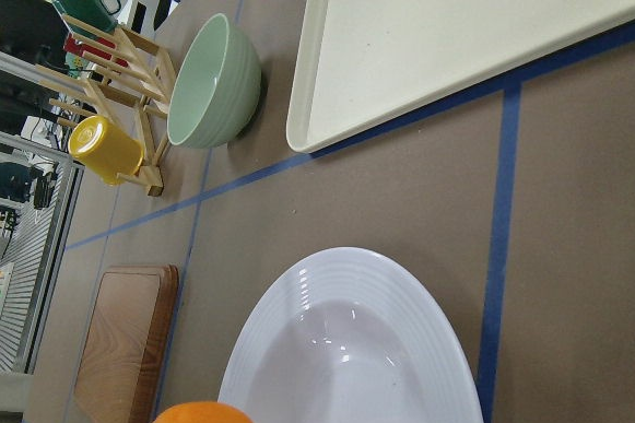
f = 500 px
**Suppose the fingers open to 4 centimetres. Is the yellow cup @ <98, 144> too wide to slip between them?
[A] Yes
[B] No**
A

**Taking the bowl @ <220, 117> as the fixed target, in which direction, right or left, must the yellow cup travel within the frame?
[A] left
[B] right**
B

